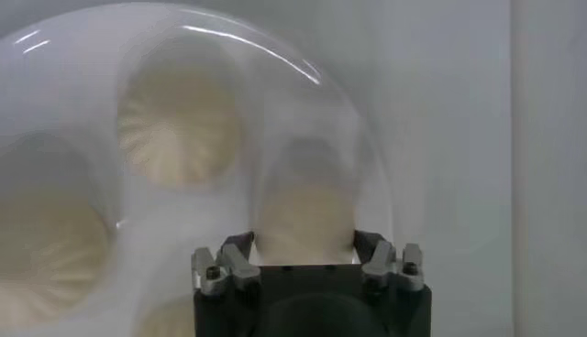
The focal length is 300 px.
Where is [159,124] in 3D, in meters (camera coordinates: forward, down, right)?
(0.193, -0.032, -0.087)

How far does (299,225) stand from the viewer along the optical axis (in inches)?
8.78

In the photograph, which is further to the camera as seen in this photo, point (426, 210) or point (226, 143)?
point (426, 210)

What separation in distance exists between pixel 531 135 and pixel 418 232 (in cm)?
15.8

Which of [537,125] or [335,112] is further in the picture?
[537,125]

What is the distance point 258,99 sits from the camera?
0.228 metres

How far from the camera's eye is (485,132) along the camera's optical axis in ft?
0.981

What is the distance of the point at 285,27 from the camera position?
0.795ft

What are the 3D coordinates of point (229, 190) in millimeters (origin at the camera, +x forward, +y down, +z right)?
(231, 13, -50)

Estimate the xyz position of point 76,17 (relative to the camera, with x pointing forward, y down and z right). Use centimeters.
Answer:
(18.4, -9.6, -13.5)

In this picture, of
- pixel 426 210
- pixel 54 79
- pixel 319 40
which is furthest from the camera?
pixel 426 210

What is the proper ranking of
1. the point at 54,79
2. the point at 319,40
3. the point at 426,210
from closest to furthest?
the point at 54,79
the point at 319,40
the point at 426,210

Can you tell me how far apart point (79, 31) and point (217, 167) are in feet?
0.390

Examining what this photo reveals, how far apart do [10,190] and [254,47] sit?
7.23 inches

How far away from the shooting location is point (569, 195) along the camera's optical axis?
0.311m

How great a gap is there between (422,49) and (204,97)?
0.668ft

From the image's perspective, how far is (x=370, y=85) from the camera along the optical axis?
0.866ft

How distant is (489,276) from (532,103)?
0.180m

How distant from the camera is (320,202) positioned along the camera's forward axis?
0.227 m

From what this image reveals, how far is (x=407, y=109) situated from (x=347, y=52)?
7.6 cm

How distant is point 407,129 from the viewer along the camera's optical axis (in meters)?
0.275

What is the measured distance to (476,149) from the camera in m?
0.297
